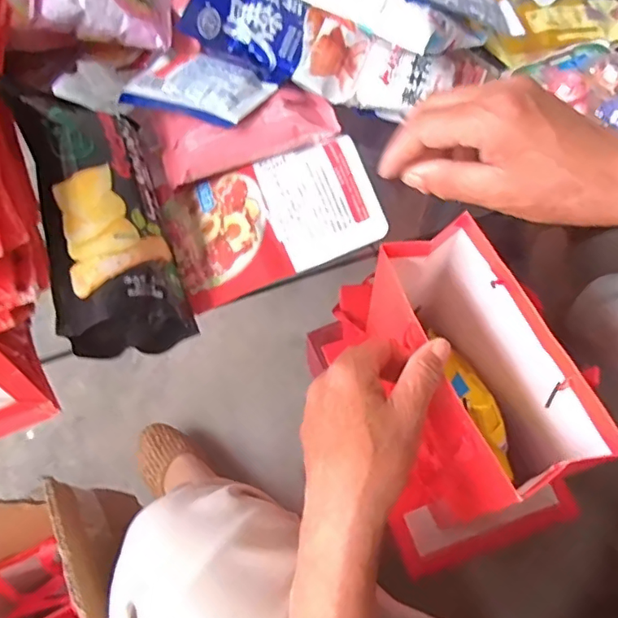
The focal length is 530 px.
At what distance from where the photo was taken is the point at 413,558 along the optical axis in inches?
20.92

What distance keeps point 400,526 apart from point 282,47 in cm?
46.3

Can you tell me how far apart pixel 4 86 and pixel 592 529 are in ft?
2.720

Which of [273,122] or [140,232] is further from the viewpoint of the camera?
[273,122]

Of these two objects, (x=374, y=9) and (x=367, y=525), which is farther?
(x=374, y=9)

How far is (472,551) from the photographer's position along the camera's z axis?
53.9 cm

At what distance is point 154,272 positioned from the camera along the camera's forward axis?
1.069 feet

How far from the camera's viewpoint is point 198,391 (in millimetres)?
845

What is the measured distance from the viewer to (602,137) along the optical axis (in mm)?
269

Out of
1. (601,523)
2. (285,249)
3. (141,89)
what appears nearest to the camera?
(285,249)

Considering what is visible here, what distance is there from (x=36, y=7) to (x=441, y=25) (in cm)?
31.3

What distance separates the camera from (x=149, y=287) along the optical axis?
0.321m

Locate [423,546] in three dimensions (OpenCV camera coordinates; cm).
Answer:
(11.5, 23.8, 53.5)

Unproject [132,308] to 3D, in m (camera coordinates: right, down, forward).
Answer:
(-0.104, 0.000, 0.313)

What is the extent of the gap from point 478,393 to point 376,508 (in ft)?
0.629

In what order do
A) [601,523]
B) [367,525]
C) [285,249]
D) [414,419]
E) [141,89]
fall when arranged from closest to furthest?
[367,525] → [414,419] → [285,249] → [141,89] → [601,523]

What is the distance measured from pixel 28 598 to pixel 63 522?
0.204m

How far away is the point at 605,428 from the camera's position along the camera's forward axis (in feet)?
1.079

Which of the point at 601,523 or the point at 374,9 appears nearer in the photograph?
the point at 374,9

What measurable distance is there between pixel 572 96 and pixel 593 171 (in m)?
0.204

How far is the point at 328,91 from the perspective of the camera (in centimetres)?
42.9

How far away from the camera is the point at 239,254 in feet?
1.207

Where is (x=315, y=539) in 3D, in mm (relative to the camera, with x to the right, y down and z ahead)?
(3, 119, 275)
